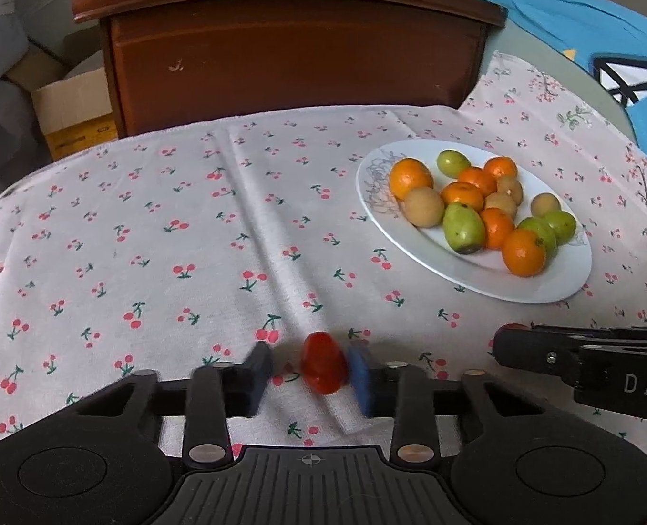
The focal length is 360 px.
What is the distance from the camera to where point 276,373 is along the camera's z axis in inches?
6.31

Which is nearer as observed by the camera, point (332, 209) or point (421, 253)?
point (421, 253)

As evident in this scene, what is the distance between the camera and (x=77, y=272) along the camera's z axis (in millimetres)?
189

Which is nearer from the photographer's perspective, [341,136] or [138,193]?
[138,193]

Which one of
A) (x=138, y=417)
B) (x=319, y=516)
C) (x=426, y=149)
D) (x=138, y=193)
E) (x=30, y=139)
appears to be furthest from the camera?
(x=30, y=139)

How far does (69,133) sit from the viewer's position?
38.1cm

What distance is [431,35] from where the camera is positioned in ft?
1.126

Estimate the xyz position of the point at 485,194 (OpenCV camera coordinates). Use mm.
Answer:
(125, -53, 251)

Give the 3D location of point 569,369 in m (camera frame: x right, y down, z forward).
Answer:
(0.095, 0.041, 0.108)

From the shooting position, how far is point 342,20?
30.4 centimetres

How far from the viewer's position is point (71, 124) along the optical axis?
36.6 centimetres

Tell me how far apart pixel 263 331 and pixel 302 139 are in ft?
0.685

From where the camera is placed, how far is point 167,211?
23.8 cm

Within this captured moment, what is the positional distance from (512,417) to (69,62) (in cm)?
81.7

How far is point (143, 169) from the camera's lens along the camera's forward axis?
10.79 inches

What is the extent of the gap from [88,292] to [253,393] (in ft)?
0.476

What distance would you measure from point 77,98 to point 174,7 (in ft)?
0.713

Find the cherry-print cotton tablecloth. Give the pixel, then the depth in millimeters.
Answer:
(159,239), 217 millimeters
